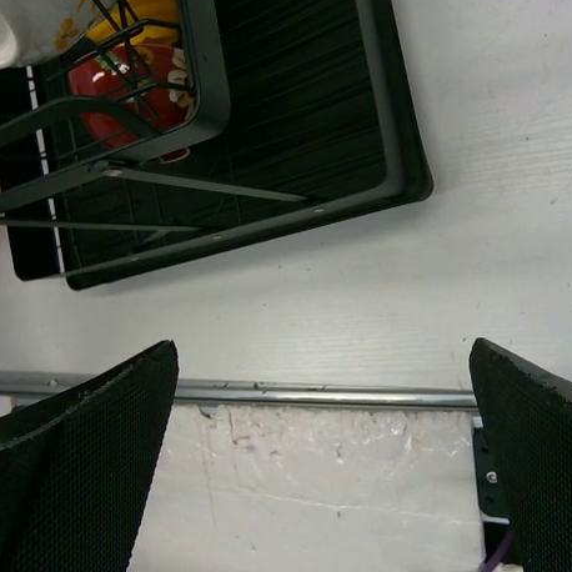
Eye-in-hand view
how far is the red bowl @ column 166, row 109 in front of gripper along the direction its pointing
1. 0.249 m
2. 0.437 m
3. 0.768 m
1. 0.249 m
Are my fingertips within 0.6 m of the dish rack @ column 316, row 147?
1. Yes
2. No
1. Yes
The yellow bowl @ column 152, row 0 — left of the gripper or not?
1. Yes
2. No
1. Yes
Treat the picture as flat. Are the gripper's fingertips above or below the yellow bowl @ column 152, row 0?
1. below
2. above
1. below
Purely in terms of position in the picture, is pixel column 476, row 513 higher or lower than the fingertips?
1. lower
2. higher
1. lower
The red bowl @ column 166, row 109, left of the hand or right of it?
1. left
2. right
1. left
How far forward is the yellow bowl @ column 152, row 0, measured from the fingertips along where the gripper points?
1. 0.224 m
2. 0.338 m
2. 0.338 m
